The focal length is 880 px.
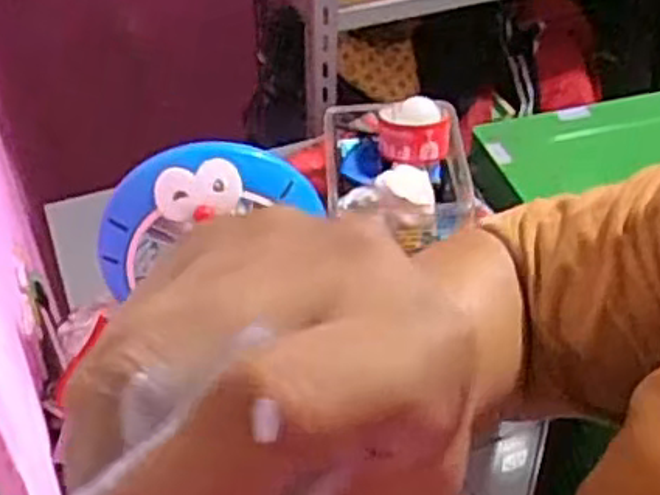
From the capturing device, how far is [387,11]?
1.424m

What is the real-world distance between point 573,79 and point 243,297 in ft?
5.801

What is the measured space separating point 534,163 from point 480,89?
42.3 centimetres

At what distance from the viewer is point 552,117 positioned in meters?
1.316

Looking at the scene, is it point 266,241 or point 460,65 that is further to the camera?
point 460,65

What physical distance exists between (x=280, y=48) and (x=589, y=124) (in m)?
0.701

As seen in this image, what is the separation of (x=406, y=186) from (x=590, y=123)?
0.485 m

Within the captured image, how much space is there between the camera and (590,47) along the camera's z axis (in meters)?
1.725

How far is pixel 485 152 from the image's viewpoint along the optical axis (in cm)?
126.7

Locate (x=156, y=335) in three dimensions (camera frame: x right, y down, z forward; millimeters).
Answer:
(-29, 15, 147)

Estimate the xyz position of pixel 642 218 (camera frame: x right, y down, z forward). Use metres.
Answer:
(0.130, -0.012, 0.364)

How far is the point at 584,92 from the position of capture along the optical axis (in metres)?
1.852

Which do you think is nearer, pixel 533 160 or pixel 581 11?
pixel 533 160

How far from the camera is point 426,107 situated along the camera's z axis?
1.063 metres

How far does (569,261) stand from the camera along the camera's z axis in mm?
376

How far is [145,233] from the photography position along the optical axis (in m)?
0.909

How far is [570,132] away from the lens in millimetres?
1323

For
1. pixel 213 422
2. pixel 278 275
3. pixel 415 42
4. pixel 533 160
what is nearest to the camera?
pixel 213 422

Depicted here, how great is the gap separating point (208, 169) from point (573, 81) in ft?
3.793

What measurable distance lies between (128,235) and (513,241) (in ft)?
1.909

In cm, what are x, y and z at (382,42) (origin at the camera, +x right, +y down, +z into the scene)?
(9.2, -35.8, 153.5)

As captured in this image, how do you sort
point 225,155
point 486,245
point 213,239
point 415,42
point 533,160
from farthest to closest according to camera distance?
1. point 415,42
2. point 533,160
3. point 225,155
4. point 486,245
5. point 213,239

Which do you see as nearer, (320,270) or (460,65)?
(320,270)
